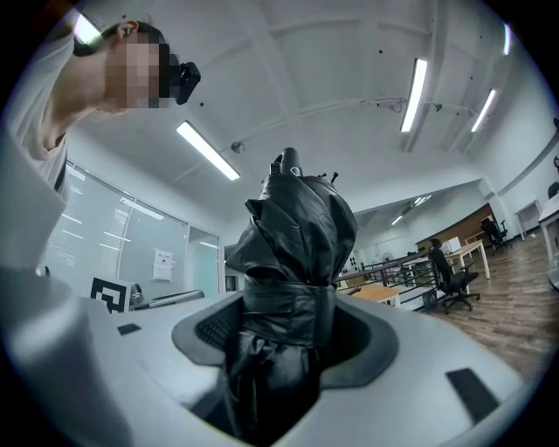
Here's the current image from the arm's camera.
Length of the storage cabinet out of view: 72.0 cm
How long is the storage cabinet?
The storage cabinet is 72.0 cm long.
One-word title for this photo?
Workspace
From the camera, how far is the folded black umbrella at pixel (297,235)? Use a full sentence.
From the viewpoint of this photo, the folded black umbrella at pixel (297,235) is 0.09 metres away.
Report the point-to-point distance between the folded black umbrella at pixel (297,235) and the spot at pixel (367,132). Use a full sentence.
distance from the folded black umbrella at pixel (297,235) to the spot at pixel (367,132) is roughly 3.59 metres
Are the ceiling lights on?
Yes, the ceiling lights are on.
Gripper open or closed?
Partly open, around a black bundle
